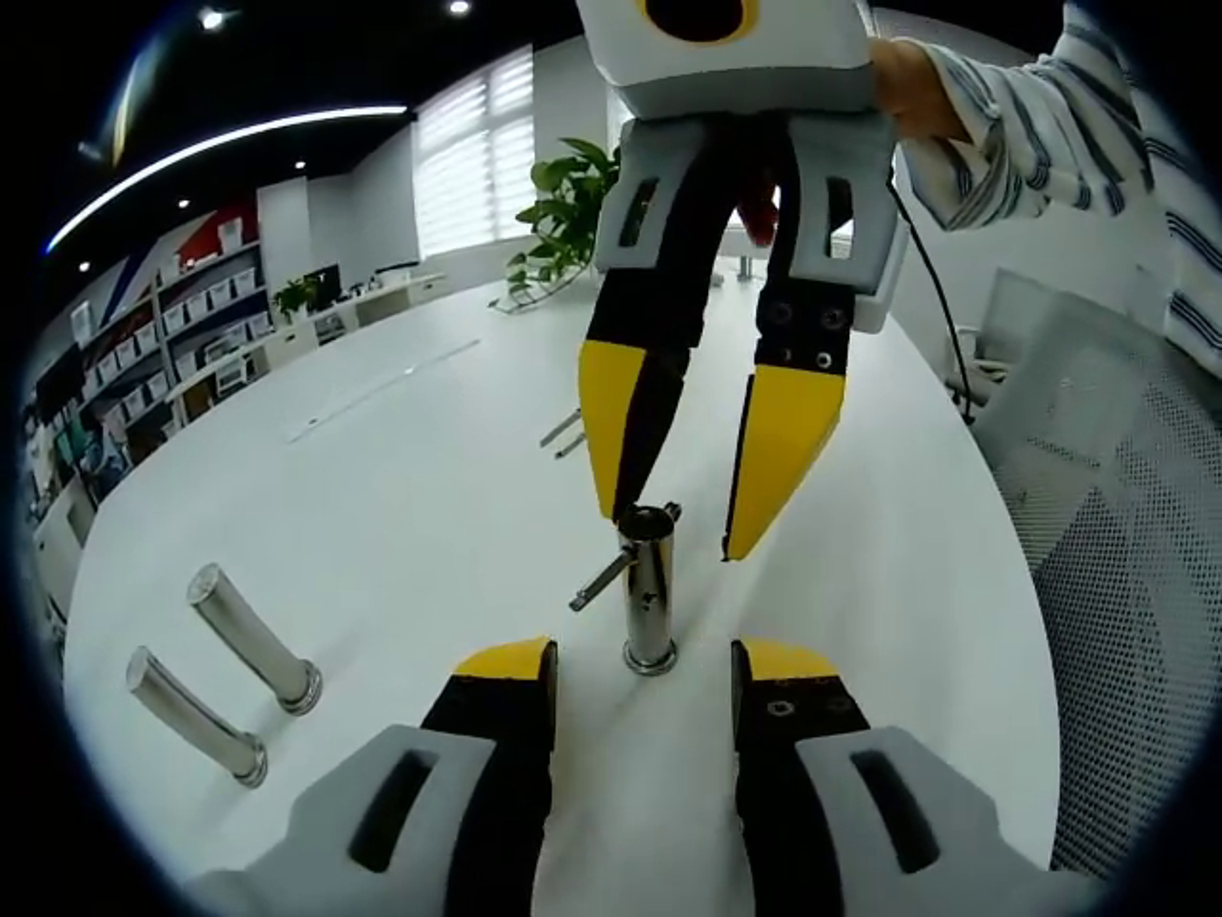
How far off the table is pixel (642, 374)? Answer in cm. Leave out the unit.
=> 9.2
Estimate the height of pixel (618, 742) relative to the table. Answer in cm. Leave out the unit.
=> 0.0
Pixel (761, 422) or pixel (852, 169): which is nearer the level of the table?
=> pixel (761, 422)
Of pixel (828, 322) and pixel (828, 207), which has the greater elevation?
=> pixel (828, 207)
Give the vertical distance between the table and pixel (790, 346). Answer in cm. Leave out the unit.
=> 10.3
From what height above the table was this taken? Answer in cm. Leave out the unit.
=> 12.7
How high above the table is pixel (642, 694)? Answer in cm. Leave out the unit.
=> 0.0
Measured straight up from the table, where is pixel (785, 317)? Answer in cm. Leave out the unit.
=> 10.9
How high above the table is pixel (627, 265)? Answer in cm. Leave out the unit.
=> 11.8
